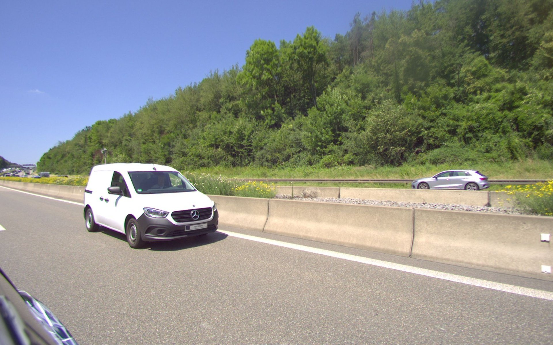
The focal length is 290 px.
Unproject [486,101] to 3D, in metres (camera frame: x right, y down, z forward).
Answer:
(22.55, -7.18, 30.25)

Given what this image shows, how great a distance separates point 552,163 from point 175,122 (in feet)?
244

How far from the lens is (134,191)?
23.0ft

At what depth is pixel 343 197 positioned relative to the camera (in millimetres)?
8263

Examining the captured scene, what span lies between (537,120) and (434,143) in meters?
8.30

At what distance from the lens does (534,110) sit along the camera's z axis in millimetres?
24951

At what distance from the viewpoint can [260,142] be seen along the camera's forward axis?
152 feet

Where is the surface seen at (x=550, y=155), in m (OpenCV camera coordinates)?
(22.23, -1.28, 22.92)

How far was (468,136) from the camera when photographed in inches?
1125

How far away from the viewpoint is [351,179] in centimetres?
2899

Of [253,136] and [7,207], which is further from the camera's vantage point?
[253,136]

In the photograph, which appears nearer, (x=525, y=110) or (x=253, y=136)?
(x=525, y=110)

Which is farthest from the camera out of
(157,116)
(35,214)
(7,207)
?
(157,116)

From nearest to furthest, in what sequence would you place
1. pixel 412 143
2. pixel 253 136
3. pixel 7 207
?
pixel 7 207 → pixel 412 143 → pixel 253 136

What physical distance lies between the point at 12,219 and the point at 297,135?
1352 inches

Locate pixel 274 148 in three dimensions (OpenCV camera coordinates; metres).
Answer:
(0.27, -3.47, 43.84)

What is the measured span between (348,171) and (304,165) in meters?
8.04

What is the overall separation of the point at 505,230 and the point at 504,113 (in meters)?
29.5

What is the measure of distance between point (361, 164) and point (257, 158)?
19310mm

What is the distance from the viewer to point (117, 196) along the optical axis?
264 inches

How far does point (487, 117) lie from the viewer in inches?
1071

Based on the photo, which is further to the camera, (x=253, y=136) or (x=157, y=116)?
(x=157, y=116)

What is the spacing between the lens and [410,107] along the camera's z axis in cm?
3398
